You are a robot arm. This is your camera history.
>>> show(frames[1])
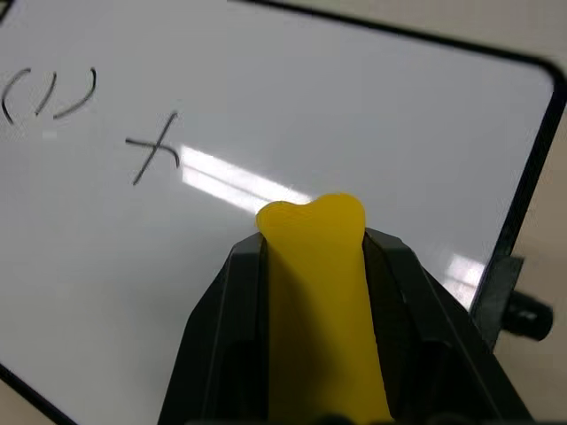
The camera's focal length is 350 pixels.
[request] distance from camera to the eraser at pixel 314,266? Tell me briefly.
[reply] Looks like 3.7 inches.
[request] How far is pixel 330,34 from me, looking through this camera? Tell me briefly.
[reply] Roughly 5.8 inches.
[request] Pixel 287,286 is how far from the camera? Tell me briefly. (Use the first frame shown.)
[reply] Approximately 3.6 inches.
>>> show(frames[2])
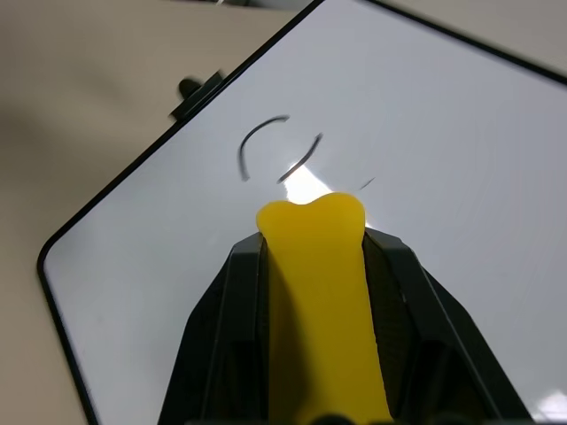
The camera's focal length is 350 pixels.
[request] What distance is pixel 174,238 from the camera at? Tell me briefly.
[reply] I'd say 5.8 inches.
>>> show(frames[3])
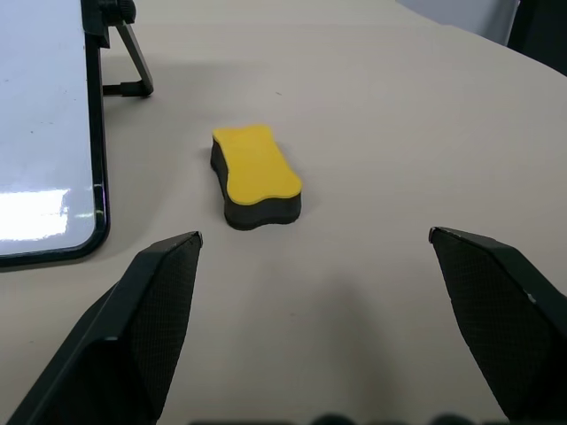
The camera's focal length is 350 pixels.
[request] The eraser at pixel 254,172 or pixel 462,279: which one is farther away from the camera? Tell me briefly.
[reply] The eraser at pixel 254,172 is deeper.
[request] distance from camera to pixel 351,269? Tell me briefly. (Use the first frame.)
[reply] It's 3.6 inches away.
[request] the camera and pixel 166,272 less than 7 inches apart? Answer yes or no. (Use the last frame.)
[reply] Yes.
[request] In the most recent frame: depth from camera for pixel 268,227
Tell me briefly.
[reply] It's roughly 7.1 inches from the lens.
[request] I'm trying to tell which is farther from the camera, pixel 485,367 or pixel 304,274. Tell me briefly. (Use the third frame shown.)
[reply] Pixel 304,274, by depth.
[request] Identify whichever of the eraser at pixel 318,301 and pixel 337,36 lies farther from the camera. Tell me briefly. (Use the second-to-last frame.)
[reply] Pixel 337,36 is farther.
